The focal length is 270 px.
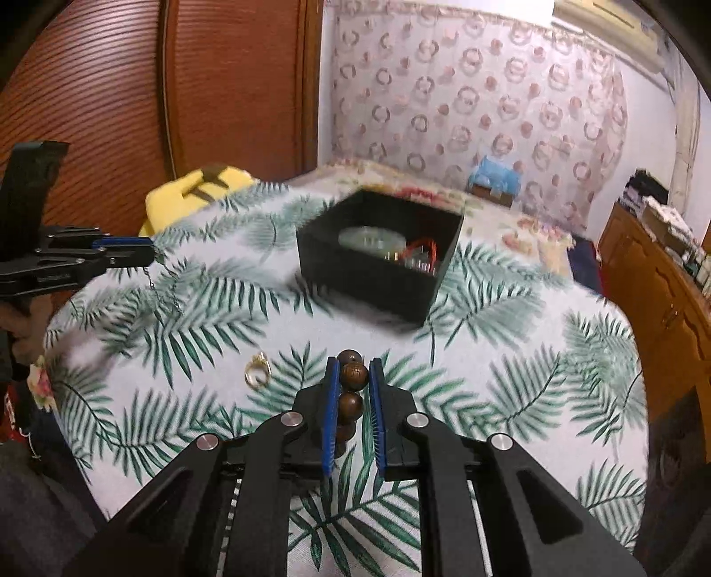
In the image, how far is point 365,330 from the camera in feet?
0.736

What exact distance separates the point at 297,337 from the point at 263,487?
16.8 centimetres

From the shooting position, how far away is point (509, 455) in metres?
0.057

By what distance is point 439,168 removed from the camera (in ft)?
6.131

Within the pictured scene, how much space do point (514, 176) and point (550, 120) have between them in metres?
0.552

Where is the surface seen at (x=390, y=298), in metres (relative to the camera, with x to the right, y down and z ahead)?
(0.030, -0.001, 0.225)

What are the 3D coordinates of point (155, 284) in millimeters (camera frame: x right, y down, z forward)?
(-232, -18, 258)

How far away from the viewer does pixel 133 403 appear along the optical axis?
15.4cm

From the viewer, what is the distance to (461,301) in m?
0.253

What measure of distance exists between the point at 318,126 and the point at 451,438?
2.483m

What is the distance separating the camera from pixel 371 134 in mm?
1922

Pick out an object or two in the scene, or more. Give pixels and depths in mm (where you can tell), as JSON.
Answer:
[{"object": "leaf-print cloth", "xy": [511, 355], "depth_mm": 205}, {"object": "black open box", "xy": [378, 275], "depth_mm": 216}, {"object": "gold ring", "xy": [258, 375]}, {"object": "chain", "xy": [162, 289]}, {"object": "brown wooden bead bracelet", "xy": [353, 377]}]

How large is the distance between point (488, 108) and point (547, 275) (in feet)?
6.096

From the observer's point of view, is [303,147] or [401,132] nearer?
[303,147]

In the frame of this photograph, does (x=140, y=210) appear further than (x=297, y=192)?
Yes

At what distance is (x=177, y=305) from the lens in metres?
0.236

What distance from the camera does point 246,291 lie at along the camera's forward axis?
0.834 ft

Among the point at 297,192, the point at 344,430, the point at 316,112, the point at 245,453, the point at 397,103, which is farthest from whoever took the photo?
the point at 316,112
